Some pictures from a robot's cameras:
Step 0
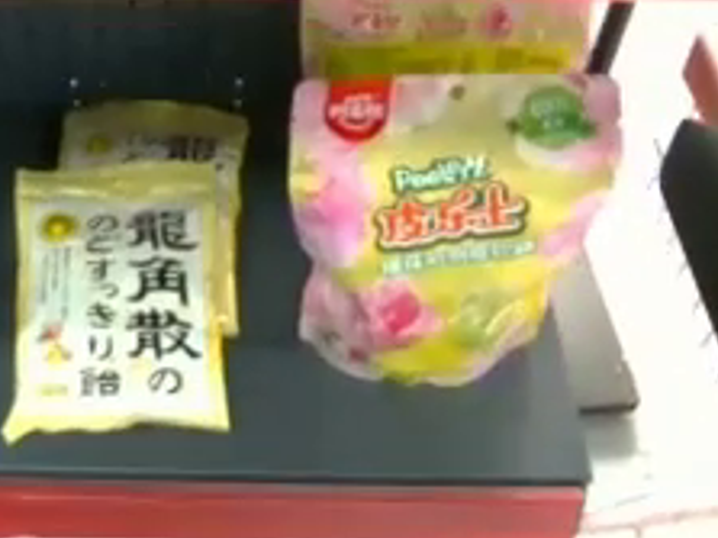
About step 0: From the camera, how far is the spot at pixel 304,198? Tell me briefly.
The depth is 22.0 inches.
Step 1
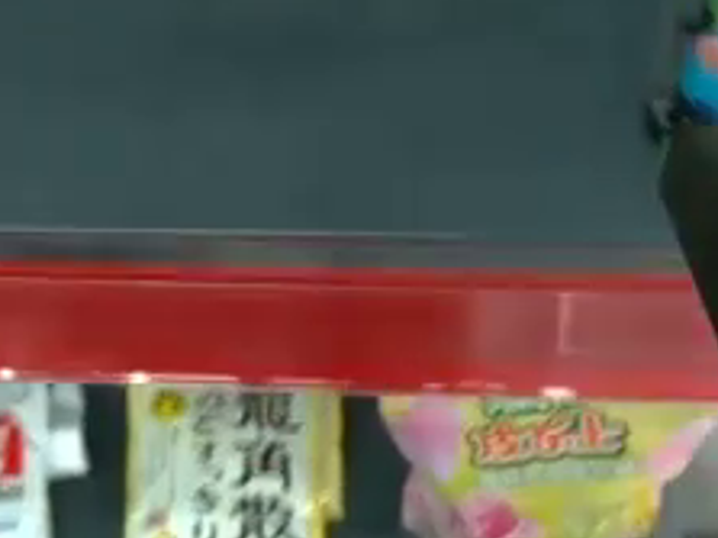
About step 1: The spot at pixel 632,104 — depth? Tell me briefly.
13.0 inches or so.
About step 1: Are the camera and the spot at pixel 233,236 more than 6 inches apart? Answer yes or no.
Yes.
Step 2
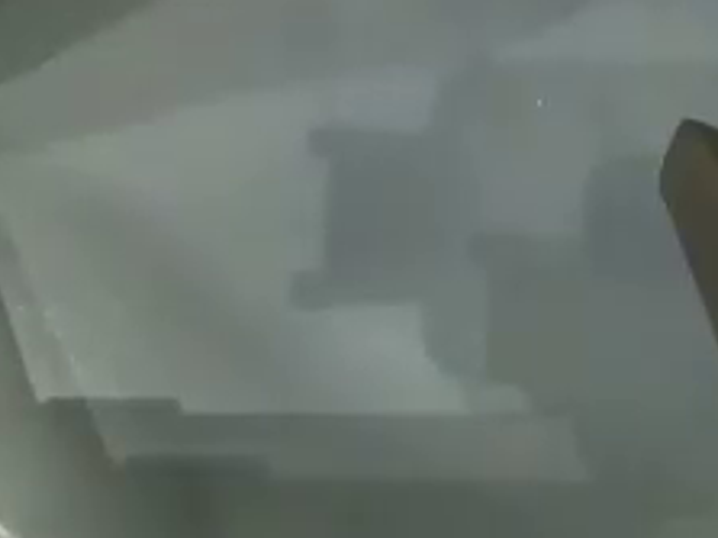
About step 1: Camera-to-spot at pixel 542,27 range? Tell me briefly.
The camera is 13.9 inches from the spot at pixel 542,27.
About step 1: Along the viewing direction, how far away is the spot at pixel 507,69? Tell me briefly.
I'd say 13.4 inches.
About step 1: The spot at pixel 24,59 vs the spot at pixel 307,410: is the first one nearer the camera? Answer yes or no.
Yes.
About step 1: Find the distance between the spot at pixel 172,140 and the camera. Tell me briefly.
That's 12.8 inches.
